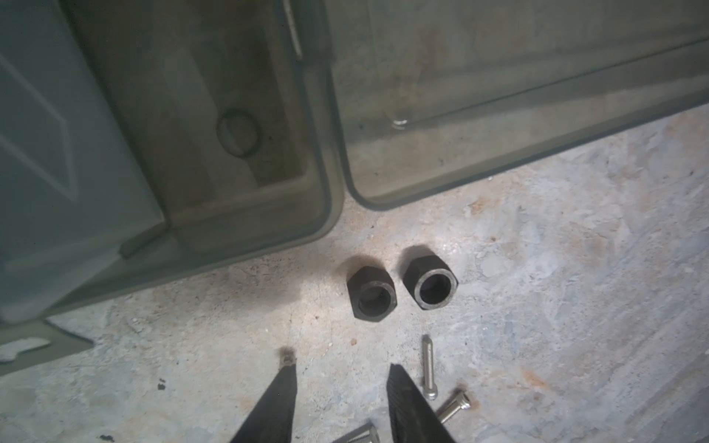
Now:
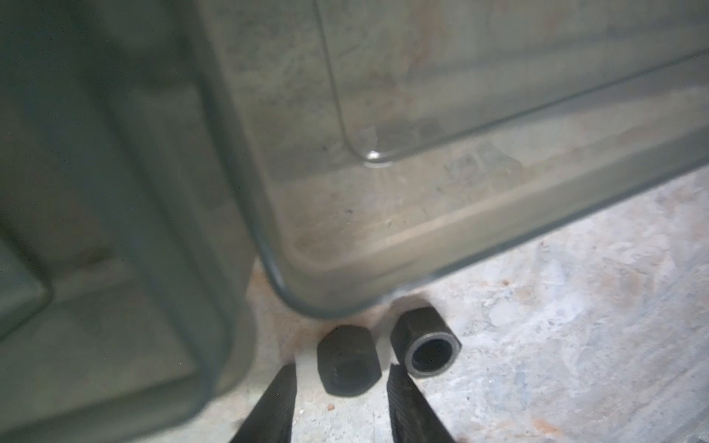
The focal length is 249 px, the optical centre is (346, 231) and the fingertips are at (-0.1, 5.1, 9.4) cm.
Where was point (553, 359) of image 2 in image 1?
[536, 311]
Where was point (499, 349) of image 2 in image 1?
[490, 298]
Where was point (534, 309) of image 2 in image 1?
[517, 264]
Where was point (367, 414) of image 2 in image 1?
[383, 352]
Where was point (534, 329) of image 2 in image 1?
[518, 282]
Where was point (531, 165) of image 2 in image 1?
[507, 144]
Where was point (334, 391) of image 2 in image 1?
[361, 315]
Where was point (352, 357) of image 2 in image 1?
[376, 284]
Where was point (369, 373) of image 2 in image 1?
[387, 301]
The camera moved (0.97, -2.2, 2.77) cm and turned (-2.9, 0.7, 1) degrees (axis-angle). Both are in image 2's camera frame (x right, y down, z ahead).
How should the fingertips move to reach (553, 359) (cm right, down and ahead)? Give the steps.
In image 1: (536, 311)
Lens distortion: small
With the camera's turn undone = (536, 311) rotated by (2.9, -0.7, -1) degrees = (530, 293)
Disparity in y = 293 - 359 = -66 px
Pixels from centre = 293 - 231 = 62 px
Depth = (focal length * move down - pixels from centre * move ahead) / disparity = (249 * (-2.2) - 62 * 2.77) / (-66) = (-547.8 - 171.74) / (-66) = -719.54 / (-66) = 10.9 cm
Right of the camera: about 9.1 cm
Down from the camera: about 5.2 cm
Offset = (right, down, depth) - fingertips = (9.1, 5.2, 10.9) - (-0.1, 5.1, 9.4) = (9.2, 0.1, 1.5) cm
Between the fingers? no
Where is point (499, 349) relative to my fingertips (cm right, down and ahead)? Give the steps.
In image 1: (490, 298)
Lens distortion: small
With the camera's turn undone = (490, 298) rotated by (2.9, -0.7, -1) degrees = (485, 282)
Disparity in y = 282 - 349 = -67 px
Pixels from centre = 282 - 231 = 51 px
Depth = (focal length * move down - pixels from centre * move ahead) / disparity = (249 * (-2.2) - 51 * 2.77) / (-67) = (-547.8 - 141.27) / (-67) = -689.07 / (-67) = 10.3 cm
Right of the camera: about 6.4 cm
Down from the camera: about 4.6 cm
Offset = (right, down, depth) - fingertips = (6.4, 4.6, 10.3) - (-0.1, 5.1, 9.4) = (6.5, -0.5, 0.9) cm
Between the fingers? no
